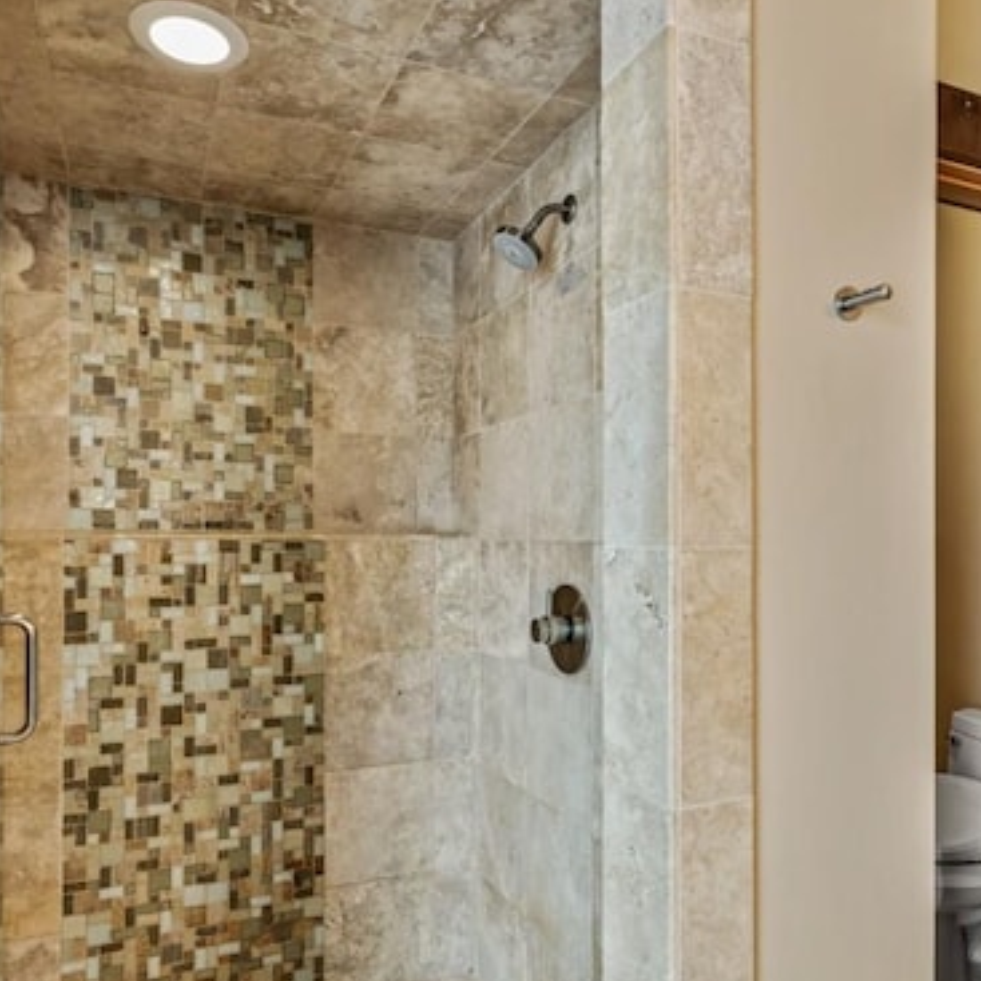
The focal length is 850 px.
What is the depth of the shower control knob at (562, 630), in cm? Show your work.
Opposite edges: (564, 583), (564, 674)
Physical span ≈ 21.3 cm
Span in pixels = 674 - 583 = 91 px
Depth = focal length × physical span / span in pixels = 850 × 21.3 / 91 = 199.0 cm
